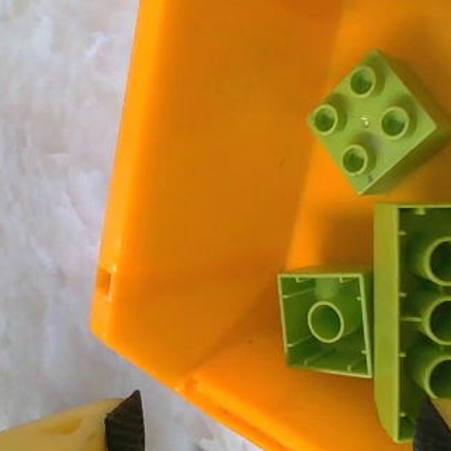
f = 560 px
Up or down, going by the wrist camera, to point the end effector at the orange-yellow open-top plastic bin at (232, 85)?
Answer: up
how far forward along the gripper's axis is the orange-yellow open-top plastic bin at (232, 85) relative to the finger tips
[centimetres] Roughly is fine.
Answer: 9
